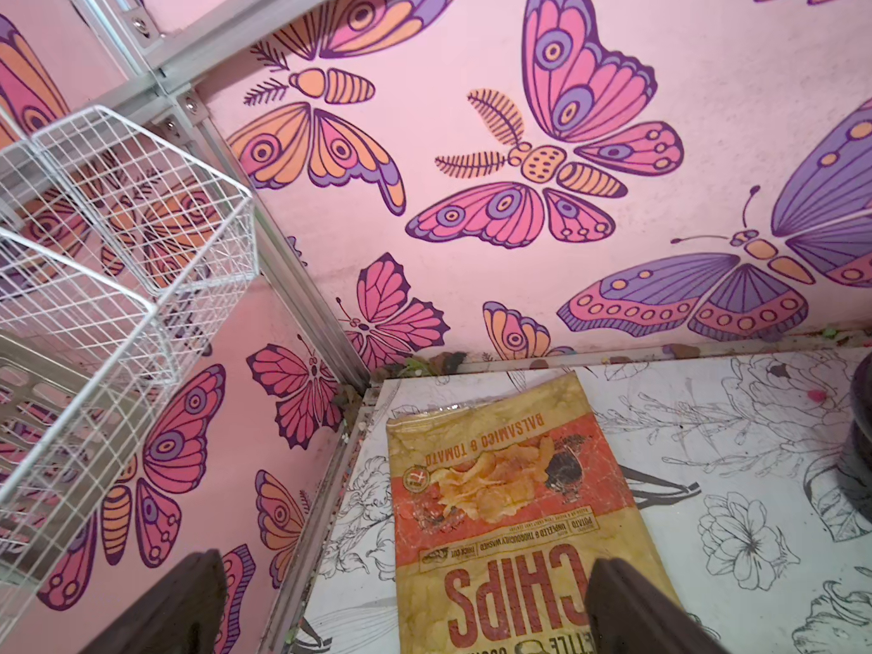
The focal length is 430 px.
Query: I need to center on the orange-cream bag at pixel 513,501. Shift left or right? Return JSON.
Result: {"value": "right"}
